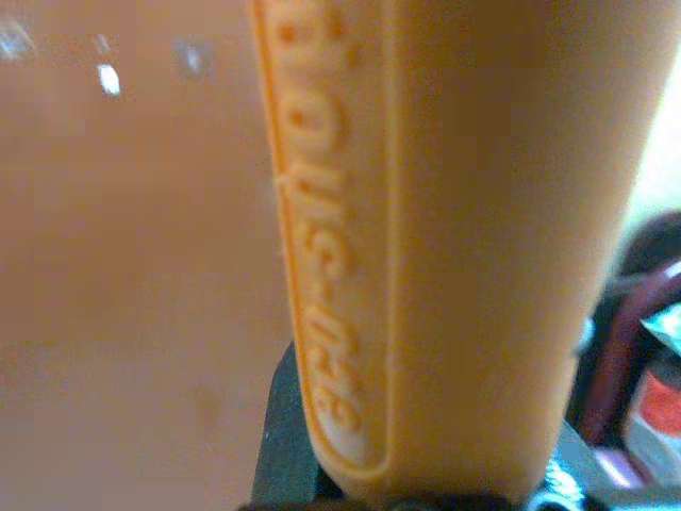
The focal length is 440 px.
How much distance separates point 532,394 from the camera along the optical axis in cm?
5.8

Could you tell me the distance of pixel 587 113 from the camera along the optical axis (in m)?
0.04

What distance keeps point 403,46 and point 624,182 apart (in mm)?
28

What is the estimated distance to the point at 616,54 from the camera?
0.04 m

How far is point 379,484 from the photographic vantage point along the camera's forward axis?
68 millimetres

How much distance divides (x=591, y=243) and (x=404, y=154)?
2.4 cm

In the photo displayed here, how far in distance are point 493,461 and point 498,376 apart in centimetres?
1.6

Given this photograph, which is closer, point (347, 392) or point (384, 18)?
point (384, 18)

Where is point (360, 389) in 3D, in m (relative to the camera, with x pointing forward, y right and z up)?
(0.063, 0.002, -0.020)

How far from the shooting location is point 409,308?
0.182 feet

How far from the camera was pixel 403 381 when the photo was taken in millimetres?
61

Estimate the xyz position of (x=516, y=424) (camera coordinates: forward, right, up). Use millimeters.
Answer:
(61, 24, -24)

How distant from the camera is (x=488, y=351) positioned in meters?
0.06

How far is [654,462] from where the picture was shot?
74.4 centimetres

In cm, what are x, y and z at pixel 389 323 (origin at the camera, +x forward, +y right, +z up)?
(5.7, 0.6, -0.9)

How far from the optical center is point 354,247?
0.181 feet

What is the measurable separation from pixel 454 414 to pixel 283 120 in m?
0.05

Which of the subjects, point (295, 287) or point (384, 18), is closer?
point (384, 18)
